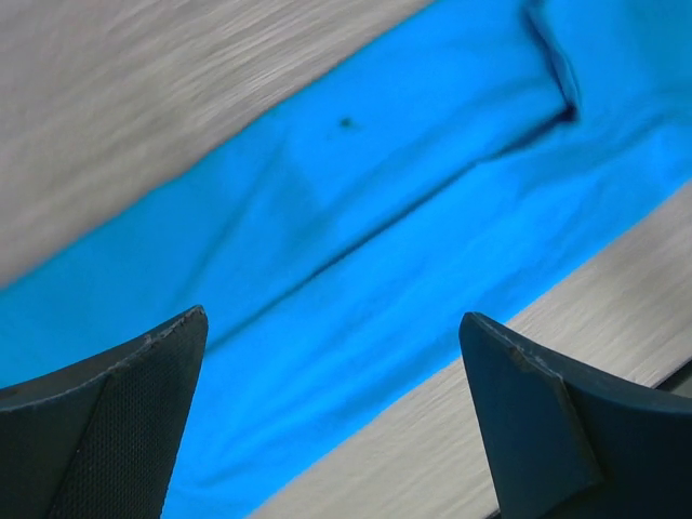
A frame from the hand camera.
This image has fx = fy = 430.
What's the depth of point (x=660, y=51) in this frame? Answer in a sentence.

The image puts point (x=660, y=51) at a depth of 31.6 centimetres.

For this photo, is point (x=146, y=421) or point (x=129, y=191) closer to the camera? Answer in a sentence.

Point (x=146, y=421) and point (x=129, y=191) differ in depth, and the closer of them is point (x=146, y=421).

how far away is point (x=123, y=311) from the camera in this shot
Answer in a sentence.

The camera is separated from point (x=123, y=311) by 25.0 centimetres.

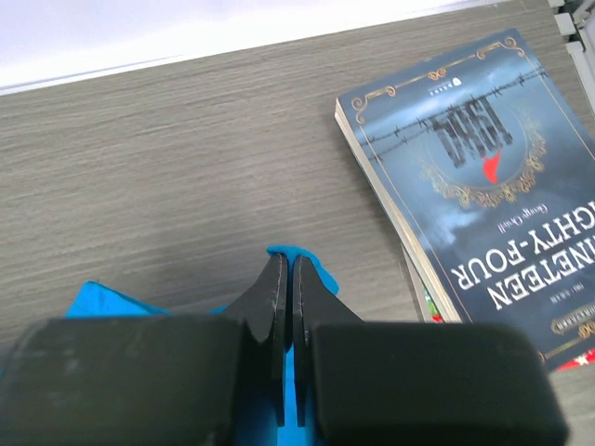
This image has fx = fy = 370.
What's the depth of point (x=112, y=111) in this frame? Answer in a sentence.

The image puts point (x=112, y=111) at a depth of 29.8 centimetres.

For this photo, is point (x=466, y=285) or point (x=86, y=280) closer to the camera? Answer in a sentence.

Point (x=466, y=285) and point (x=86, y=280) differ in depth, and the closer of them is point (x=466, y=285).

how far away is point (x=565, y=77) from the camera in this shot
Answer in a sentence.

The camera is separated from point (x=565, y=77) by 29.3 centimetres.

